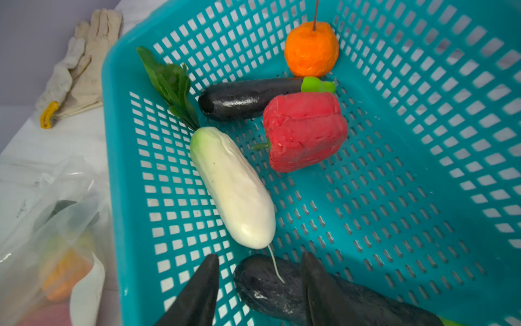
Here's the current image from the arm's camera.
Suppose two grippers wait at opposite side edges of the image. Which one, left or right, has the longer reach to the basket at (404, 212)?
Left
To keep clear of the red pepper at (304, 121), which way should the gripper head, right or left, from the camera's view?
Left
